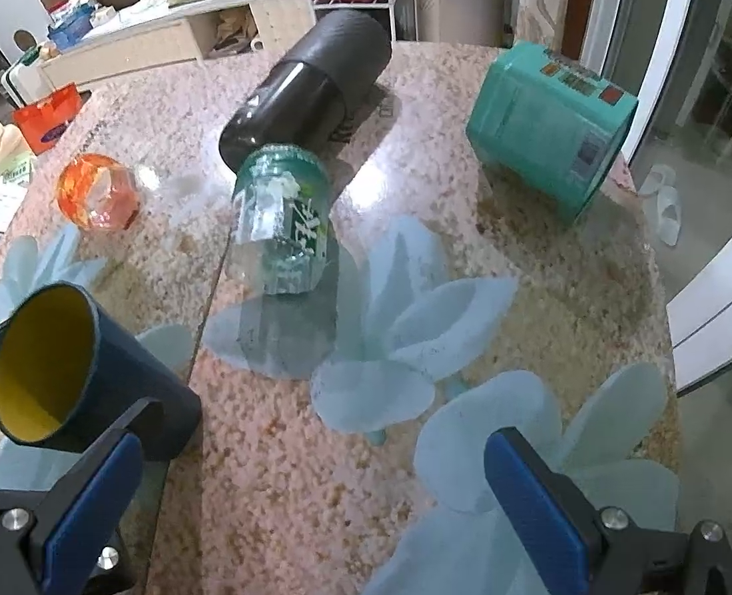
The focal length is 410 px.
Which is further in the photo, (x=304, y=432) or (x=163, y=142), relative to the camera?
(x=163, y=142)

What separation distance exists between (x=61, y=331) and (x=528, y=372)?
0.260 m

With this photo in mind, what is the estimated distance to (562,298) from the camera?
9.77 inches

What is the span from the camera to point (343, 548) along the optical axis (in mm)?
191

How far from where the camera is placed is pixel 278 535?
195 mm

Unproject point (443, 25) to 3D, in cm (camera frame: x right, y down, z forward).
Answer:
(31.6, -99.5, 124.6)

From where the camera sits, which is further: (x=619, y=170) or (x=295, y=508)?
(x=619, y=170)

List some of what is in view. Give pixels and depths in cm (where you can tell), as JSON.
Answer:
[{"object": "green glass jar", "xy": [289, 220]}, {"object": "orange jar", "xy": [99, 194], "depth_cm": 26.3}, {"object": "cup", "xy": [86, 380]}, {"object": "black cylinder", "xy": [312, 87], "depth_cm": 26.7}, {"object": "teal tin", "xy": [545, 134], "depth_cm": 21.5}, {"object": "granite table", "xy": [286, 500], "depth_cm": 20.4}]

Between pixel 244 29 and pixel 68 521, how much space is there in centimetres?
212.9

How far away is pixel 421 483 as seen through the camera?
0.205 meters

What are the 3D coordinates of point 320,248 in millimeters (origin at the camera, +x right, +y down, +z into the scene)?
(-26, -28, 230)

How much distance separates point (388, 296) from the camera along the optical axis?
0.258m

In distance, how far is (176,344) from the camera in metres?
0.253

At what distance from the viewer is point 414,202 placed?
0.952 feet

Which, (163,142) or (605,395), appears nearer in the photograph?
(605,395)

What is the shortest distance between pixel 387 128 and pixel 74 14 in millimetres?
2278

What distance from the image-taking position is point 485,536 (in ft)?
0.619

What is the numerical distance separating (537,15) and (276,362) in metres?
1.405
